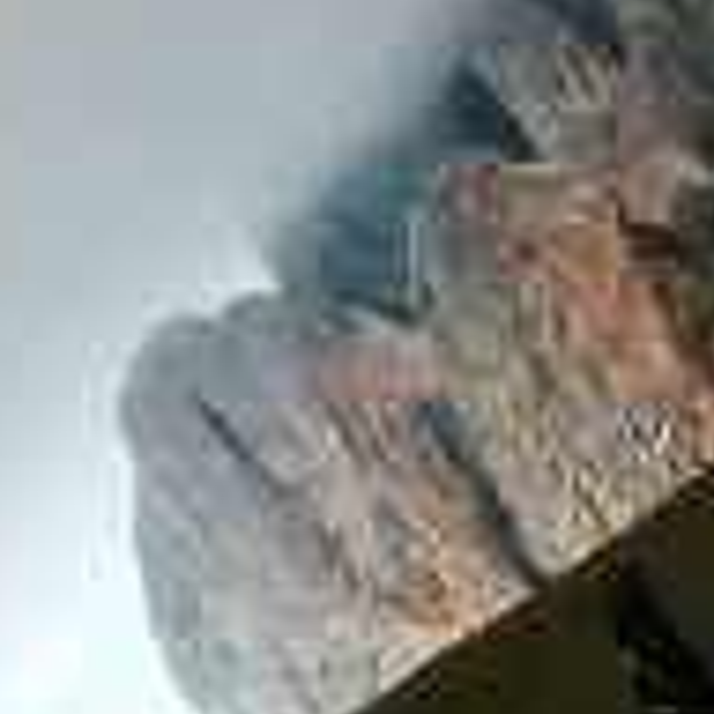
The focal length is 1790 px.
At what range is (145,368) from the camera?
65.9cm

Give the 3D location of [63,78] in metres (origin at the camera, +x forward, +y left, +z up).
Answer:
(0.723, 0.120, 0.114)

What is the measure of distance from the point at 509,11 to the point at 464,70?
0.088ft

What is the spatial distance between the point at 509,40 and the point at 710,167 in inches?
3.71

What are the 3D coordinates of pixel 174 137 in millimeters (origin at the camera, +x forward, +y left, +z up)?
(689, 71, 85)

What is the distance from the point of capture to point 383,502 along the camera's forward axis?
602 millimetres

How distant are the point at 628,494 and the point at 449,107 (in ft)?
0.532

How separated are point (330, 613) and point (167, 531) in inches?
2.84

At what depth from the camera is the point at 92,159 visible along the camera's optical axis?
2.302ft

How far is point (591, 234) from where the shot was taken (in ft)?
1.978

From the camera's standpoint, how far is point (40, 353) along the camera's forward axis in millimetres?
679

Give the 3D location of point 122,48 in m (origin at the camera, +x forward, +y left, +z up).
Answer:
(0.716, 0.094, 0.125)

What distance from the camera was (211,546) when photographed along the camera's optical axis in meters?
0.622

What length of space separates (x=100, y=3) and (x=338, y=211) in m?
0.158

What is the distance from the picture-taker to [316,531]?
0.608 m

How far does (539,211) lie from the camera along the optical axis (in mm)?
615

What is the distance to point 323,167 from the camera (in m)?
0.658

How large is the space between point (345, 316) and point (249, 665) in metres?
0.126
